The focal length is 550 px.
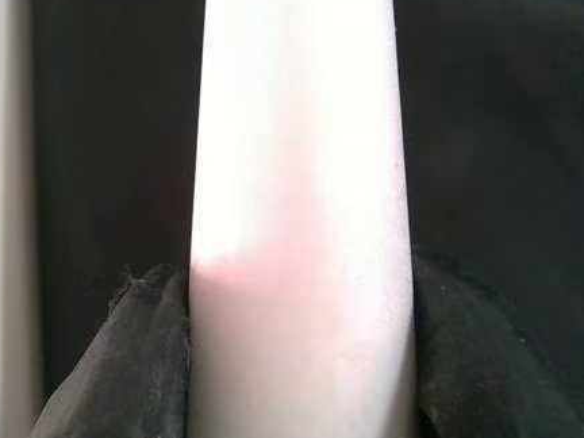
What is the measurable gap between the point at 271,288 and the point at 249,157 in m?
0.021

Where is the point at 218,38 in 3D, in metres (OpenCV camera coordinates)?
(-0.013, -0.032, 0.099)

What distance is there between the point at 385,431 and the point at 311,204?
0.032m

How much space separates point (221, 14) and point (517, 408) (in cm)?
7.9

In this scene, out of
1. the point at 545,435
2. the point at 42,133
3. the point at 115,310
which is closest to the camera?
the point at 545,435

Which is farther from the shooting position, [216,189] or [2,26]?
[2,26]

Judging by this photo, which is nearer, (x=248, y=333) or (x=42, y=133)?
(x=248, y=333)

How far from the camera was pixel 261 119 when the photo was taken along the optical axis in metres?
0.086

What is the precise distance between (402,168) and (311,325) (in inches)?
1.32

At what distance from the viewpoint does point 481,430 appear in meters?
0.062

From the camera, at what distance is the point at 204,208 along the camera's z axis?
86 millimetres

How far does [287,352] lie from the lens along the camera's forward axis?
0.234 feet

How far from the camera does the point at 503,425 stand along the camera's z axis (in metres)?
0.060

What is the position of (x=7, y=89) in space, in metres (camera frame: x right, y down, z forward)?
(-0.079, -0.036, 0.145)

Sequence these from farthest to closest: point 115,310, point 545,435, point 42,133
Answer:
point 42,133 > point 115,310 > point 545,435

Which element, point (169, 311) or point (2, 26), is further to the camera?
point (2, 26)

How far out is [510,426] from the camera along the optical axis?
0.059 metres

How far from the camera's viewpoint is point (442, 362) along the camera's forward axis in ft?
0.236

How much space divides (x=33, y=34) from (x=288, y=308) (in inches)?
5.18

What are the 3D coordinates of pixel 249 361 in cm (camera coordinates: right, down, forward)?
(-0.6, 1.9, 7.3)

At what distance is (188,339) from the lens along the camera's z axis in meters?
0.081

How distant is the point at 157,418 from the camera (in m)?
0.062
